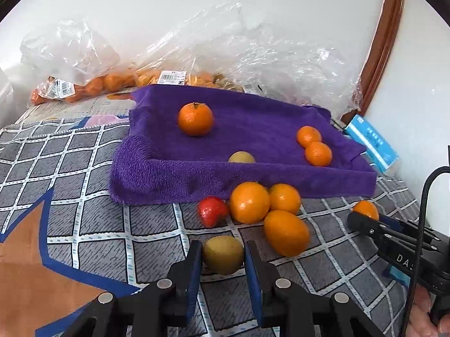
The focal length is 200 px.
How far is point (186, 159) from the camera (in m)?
0.194
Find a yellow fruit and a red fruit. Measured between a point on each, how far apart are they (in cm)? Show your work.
Yellow fruit: pixel (223, 252), depth ~ 10.8 cm
Red fruit: pixel (212, 210), depth ~ 14.1 cm
Gap in the image plane ~ 2.3 cm
Depth gap = 14.1 - 10.8 = 3.3 cm
Total distance = sqrt(gap in the image plane**2 + depth gap**2) = sqrt(2.3**2 + 3.3**2) = 4.0 cm
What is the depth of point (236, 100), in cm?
30.3
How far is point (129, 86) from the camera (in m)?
0.327
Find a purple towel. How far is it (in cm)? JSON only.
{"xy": [159, 165], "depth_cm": 13.0}
